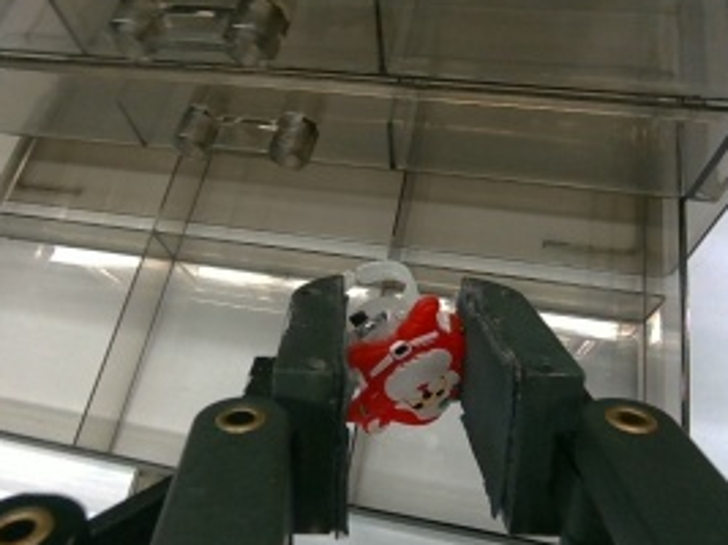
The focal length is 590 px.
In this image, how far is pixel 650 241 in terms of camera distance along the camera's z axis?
0.174 m

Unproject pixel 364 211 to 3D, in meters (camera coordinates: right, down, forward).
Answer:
(0.000, -0.020, 0.194)

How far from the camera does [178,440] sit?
16.6cm

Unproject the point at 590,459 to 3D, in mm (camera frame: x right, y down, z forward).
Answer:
(26, 21, 67)

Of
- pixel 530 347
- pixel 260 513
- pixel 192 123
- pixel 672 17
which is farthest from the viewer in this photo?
pixel 192 123

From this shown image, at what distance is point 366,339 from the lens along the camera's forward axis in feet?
0.294

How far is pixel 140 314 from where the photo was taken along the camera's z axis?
0.186 metres

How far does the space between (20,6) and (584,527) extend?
0.482ft

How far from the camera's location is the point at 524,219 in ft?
0.610

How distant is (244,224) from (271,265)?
0.019 m

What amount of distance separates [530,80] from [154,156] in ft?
0.472

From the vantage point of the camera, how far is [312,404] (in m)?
0.072

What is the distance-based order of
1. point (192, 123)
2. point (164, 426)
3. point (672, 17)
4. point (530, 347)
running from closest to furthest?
point (530, 347), point (672, 17), point (192, 123), point (164, 426)

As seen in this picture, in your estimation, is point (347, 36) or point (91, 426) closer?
point (347, 36)

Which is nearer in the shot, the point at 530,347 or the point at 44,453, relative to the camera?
the point at 530,347

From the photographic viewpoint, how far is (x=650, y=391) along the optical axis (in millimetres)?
154

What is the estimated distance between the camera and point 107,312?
18.7 centimetres

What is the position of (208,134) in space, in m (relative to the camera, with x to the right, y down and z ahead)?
(-0.039, -0.034, 0.148)

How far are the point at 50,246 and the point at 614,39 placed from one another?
0.181 m

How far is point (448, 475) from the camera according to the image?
0.506 feet

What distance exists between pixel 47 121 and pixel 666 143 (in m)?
0.158

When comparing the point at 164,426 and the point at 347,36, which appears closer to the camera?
the point at 347,36

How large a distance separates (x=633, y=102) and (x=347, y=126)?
0.062m
